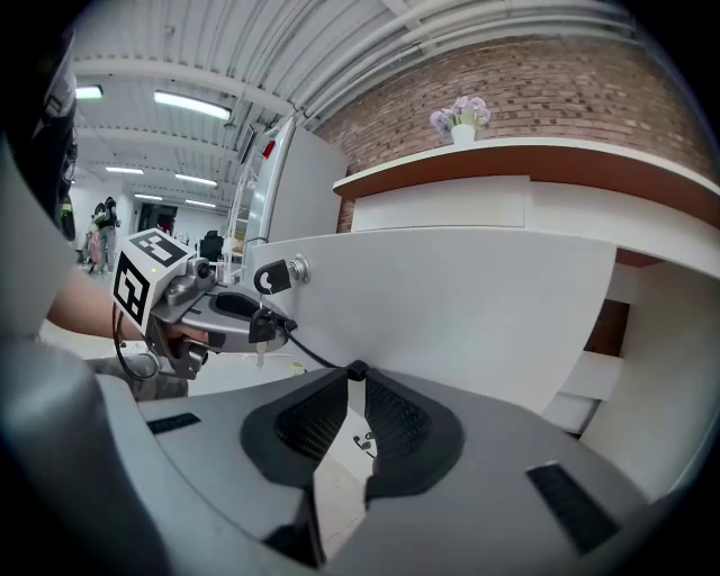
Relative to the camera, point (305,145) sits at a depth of 94.6 centimeters.
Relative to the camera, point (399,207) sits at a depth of 29.3 centimeters.
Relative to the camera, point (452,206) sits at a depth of 22.8 centimeters.
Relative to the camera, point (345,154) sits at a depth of 137.6 centimeters.
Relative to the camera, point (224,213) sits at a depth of 606.5 centimeters.
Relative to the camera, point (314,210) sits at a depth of 111.2 centimeters.
